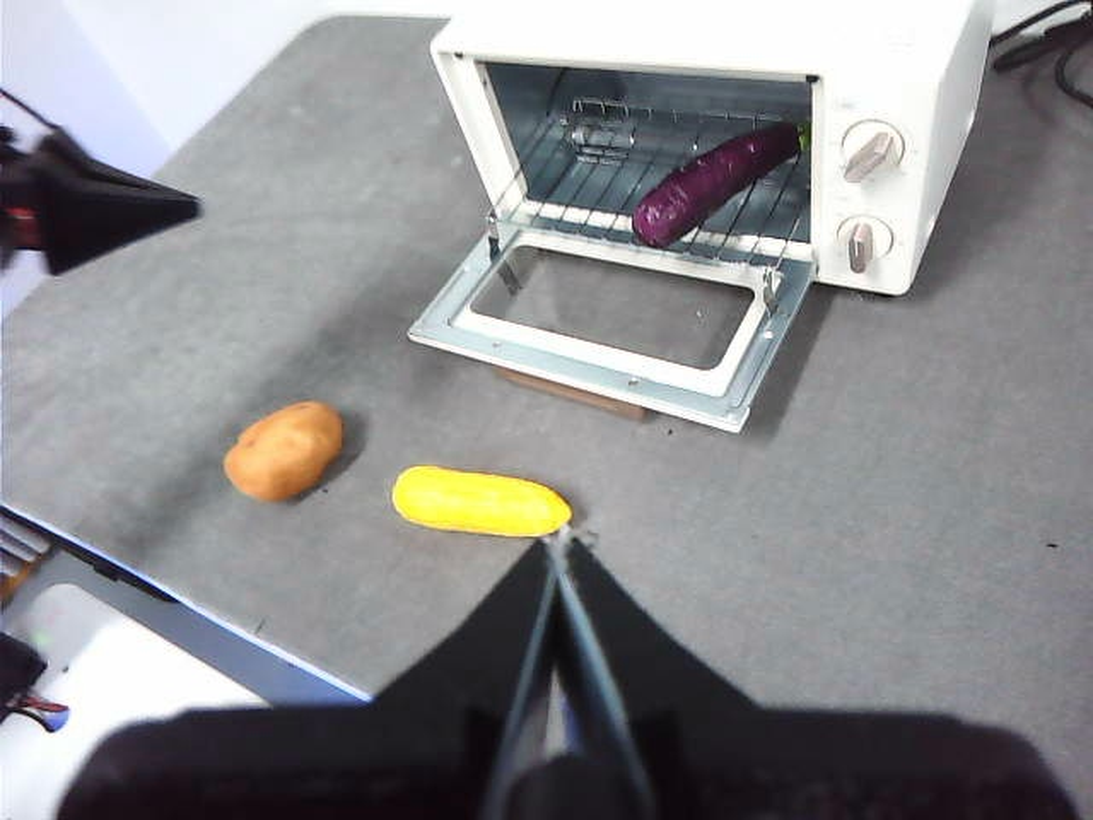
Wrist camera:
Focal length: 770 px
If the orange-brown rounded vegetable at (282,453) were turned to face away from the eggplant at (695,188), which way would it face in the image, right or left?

left

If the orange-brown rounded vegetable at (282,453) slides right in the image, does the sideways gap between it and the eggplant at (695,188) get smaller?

yes

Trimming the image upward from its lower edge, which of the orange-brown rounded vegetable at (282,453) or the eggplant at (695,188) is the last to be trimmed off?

the eggplant

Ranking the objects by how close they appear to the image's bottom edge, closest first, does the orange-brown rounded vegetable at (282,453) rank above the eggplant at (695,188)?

yes

